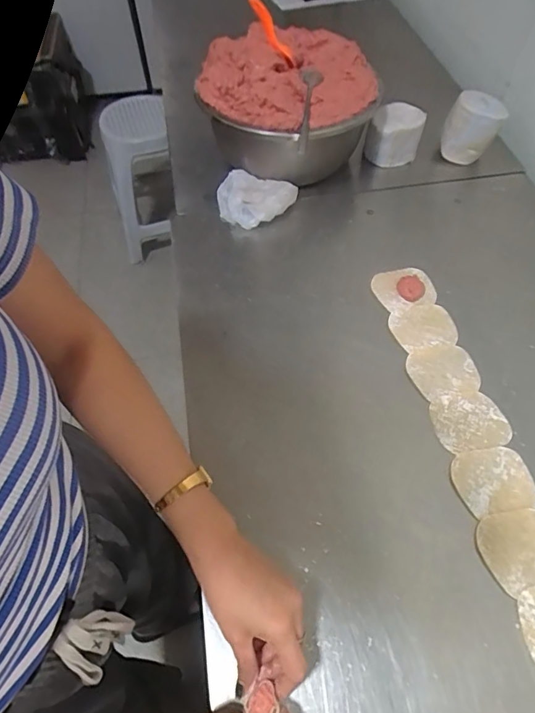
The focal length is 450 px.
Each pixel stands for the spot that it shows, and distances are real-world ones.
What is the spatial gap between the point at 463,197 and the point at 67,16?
232.6 centimetres

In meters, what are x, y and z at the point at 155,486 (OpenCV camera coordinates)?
(-0.095, 0.111, 0.383)

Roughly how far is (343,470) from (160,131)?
132.1 cm

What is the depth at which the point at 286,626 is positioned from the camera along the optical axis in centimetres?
35.1

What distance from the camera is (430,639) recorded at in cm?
40.9

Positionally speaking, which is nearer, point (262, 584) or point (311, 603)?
point (262, 584)

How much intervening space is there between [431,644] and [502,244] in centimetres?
54.9

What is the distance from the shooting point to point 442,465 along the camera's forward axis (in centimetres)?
49.5

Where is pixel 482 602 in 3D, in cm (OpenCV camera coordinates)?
(20.2, 23.1, 42.3)

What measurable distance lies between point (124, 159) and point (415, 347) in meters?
1.281

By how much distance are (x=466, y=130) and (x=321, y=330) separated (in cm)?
43.5

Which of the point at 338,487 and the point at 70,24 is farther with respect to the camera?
the point at 70,24

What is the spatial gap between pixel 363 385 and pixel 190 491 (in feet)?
0.868

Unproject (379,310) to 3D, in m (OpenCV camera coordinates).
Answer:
(0.154, -0.063, 0.618)

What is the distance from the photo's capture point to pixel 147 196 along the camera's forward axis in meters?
1.914

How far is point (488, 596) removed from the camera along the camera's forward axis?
0.425 m

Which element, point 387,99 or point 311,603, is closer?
point 311,603

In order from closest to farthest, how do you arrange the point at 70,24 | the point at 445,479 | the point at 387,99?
the point at 445,479, the point at 387,99, the point at 70,24

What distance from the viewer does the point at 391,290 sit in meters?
0.629

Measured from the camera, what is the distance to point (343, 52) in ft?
2.400

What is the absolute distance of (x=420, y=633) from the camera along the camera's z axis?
411 mm

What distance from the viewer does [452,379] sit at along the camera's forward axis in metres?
0.553

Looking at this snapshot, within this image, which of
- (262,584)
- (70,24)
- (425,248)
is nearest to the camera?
(262,584)
